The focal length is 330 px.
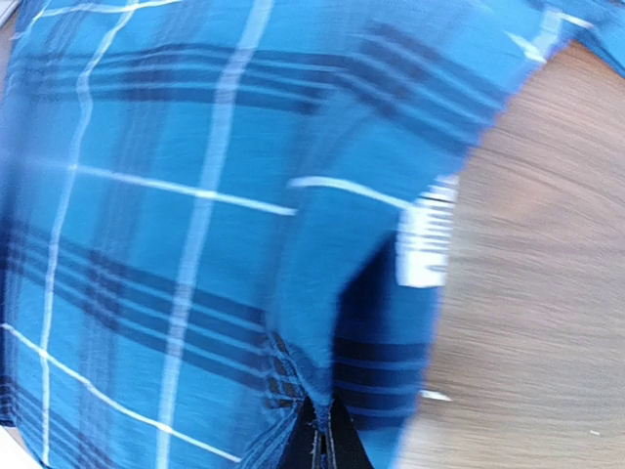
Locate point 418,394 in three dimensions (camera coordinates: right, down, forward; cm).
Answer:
(4.4, 6.9, 12.7)

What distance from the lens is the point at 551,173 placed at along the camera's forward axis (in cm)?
12.6

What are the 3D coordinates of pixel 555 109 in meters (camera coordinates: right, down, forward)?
(0.119, -0.061, 0.128)

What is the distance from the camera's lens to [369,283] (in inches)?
5.05

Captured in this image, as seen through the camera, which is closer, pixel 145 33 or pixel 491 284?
pixel 491 284

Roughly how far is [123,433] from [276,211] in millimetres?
156

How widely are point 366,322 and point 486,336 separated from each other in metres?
0.054

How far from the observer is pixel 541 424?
115 mm

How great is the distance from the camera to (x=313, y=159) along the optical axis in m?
0.137

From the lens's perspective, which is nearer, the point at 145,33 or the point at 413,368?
the point at 413,368

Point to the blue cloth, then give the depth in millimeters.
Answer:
(177, 195), 150 millimeters

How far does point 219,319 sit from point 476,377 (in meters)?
0.117

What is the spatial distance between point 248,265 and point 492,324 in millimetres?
109

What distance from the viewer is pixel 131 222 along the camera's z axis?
0.153 metres

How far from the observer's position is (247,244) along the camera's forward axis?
142 millimetres

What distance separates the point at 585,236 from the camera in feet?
0.395

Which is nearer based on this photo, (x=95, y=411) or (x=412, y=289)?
(x=412, y=289)

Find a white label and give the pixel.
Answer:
(425, 239)

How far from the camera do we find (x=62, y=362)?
0.155 meters
